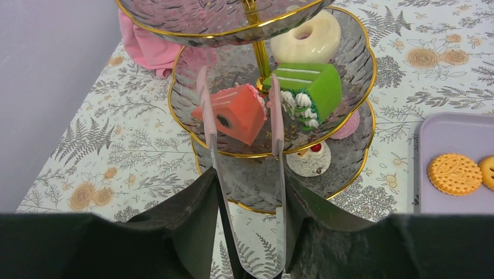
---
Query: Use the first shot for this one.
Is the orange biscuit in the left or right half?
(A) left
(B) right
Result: (B) right
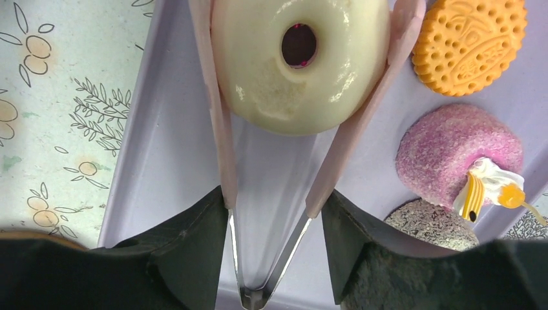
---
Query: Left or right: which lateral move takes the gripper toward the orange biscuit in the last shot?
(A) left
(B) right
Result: (B) right
